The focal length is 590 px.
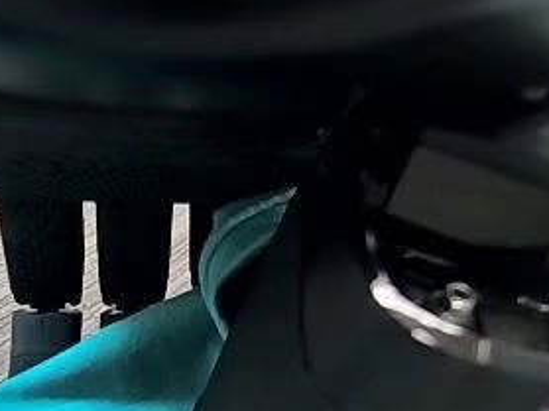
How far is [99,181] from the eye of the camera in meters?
0.077

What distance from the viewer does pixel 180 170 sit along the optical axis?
72 mm

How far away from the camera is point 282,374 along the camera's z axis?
0.062m

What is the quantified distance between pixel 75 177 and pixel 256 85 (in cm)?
3.1

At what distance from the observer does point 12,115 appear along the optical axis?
58 mm

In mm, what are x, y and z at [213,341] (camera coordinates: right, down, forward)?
(-10, 22, 96)

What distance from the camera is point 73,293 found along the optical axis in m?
0.136

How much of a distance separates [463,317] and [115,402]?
0.060 m

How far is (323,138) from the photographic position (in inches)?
2.59

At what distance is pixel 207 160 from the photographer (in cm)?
6.7

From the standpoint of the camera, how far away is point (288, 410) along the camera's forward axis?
2.46 inches

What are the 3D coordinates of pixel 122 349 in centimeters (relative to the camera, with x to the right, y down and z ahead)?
(-2.6, 2.5, 9.8)

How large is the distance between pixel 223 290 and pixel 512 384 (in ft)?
0.125

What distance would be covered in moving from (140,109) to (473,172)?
32 millimetres

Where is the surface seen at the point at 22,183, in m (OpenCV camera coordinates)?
(-0.034, -0.003, 0.079)

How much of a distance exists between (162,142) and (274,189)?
2.0 cm

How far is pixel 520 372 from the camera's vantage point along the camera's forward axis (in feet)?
0.190

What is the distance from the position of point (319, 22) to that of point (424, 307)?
0.091 feet
